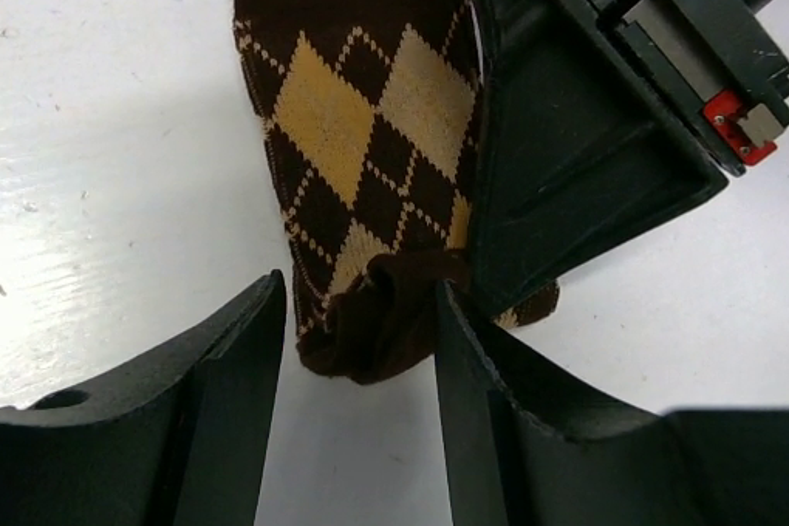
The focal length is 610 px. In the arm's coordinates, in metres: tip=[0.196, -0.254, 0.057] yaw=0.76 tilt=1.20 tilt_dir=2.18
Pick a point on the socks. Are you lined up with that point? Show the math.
Socks: at (353, 138)
Going straight down, the gripper lands at: (322, 307)
Offset right in the image ≈ 0.011 m
Offset up in the image ≈ 0.059 m
Image right, in the arm's axes = (cos(yaw), sin(yaw)) = (cos(0.76), sin(0.76)) = (0.725, 0.689)
Image up, in the arm's axes = (-sin(yaw), cos(yaw)) = (-0.689, 0.725)
Move = offset right × image right + offset up × image up = 0.011 × (0.725, 0.689) + 0.059 × (-0.689, 0.725) = (-0.033, 0.050) m
New position = tip + move = (0.196, -0.254) + (-0.033, 0.050) = (0.163, -0.204) m
Distance to move = √((-0.033)² + 0.050²) = 0.060 m
Lined up (within 0.02 m)? 0.060 ≥ 0.02, so no
